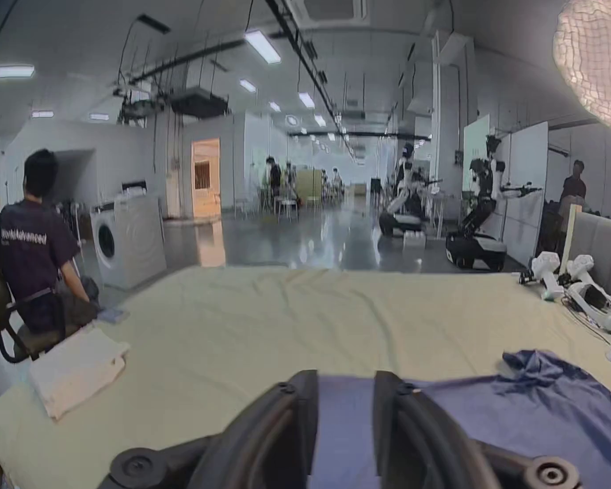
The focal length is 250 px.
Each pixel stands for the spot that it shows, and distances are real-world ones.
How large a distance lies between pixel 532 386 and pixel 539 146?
2.957m

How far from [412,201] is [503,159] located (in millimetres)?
1700

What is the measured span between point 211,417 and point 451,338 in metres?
0.562

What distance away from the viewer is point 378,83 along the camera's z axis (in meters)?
6.505

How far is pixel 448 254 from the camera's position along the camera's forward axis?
8.522ft

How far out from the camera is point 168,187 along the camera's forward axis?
6.583 meters

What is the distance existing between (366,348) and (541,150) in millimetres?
2989

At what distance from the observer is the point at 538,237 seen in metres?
1.920

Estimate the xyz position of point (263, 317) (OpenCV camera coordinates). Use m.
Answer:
(-0.122, 0.203, 0.688)

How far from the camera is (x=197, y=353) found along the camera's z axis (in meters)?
0.523

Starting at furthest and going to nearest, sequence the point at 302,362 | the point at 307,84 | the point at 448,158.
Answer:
the point at 307,84
the point at 448,158
the point at 302,362

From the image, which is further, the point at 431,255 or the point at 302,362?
the point at 431,255

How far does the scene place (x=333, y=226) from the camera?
482.5 cm

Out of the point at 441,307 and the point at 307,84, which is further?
the point at 307,84

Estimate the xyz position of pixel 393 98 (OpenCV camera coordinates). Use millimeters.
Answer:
(2477, -4552, 6548)

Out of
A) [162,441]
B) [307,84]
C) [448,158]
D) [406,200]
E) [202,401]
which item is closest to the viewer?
[162,441]

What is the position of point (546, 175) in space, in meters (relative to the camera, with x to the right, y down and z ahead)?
(2.457, -0.832, 1.729)

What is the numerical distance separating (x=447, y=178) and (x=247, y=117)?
5464 millimetres

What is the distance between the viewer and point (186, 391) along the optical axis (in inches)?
15.79

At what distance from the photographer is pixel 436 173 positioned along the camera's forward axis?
16.785 feet

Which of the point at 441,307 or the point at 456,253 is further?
the point at 456,253

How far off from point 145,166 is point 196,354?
7687 mm

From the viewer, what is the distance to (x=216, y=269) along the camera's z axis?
1.127 metres
